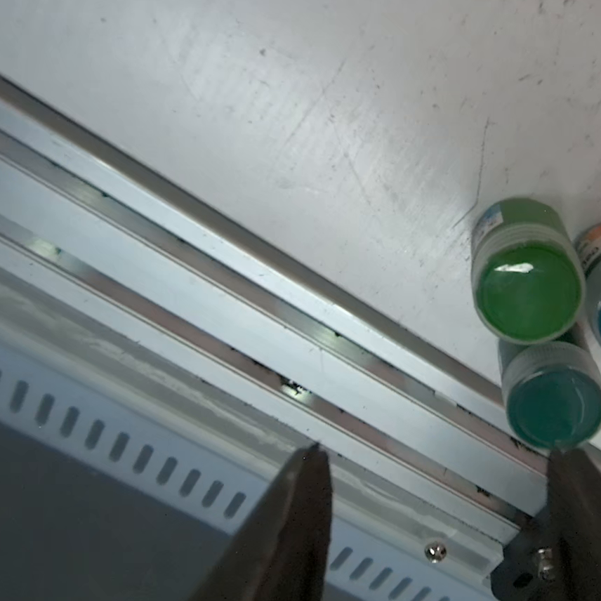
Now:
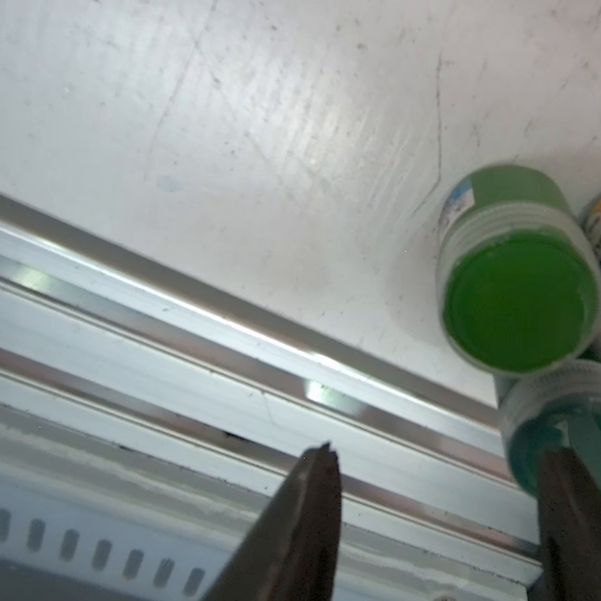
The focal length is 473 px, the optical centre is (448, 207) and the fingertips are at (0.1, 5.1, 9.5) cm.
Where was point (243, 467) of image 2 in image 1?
[293, 409]
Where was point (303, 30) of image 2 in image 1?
[397, 90]
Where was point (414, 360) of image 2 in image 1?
[439, 338]
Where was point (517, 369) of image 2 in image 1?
[520, 338]
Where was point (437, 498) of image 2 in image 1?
[441, 455]
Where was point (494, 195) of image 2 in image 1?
[516, 217]
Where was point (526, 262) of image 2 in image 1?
[536, 264]
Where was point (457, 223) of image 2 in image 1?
[490, 233]
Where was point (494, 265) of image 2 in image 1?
[514, 263]
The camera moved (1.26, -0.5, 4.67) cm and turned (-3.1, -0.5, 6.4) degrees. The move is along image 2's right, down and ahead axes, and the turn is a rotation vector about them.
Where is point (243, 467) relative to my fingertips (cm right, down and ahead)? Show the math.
Same point in image 1: (293, 409)
Lens distortion: small
Without the rotation = (293, 409) rotated by (3.1, 0.5, -6.4) degrees = (322, 394)
Parallax in x = 322 - 243 = 79 px
Pixels from centre = 322 - 448 = -126 px
Depth = (focal length · move right - pixels from centre · move ahead) / parallax = (473 · 1.26 - (-126) · 4.67) / 79 = (595.98 - (-588.42)) / 79 = 1184.4 / 79 = 15.0 cm
Right of the camera ≈ -6.4 cm
Down from the camera ≈ 7.7 cm
Offset = (right, down, depth) - fingertips = (-6.4, 7.7, 15.0) - (0.1, 5.1, 9.5) = (-6.5, 2.6, 5.5) cm
Between the fingers? no
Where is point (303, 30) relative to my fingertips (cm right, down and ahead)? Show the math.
Same point in image 1: (397, 90)
Lens distortion: small
Without the rotation = (397, 90) rotated by (3.1, 0.5, -6.4) degrees = (386, 69)
Parallax in x = 386 - 303 = 83 px
Pixels from centre = 386 - 448 = -62 px
Depth = (focal length · move right - pixels from centre · move ahead) / parallax = (473 · 1.26 - (-62) · 4.67) / 83 = (595.98 - (-289.54)) / 83 = 885.52 / 83 = 10.7 cm
Right of the camera ≈ -3.3 cm
Down from the camera ≈ -3.7 cm
Offset = (right, down, depth) - fingertips = (-3.3, -3.7, 10.7) - (0.1, 5.1, 9.5) = (-3.4, -8.8, 1.2) cm
Between the fingers? no
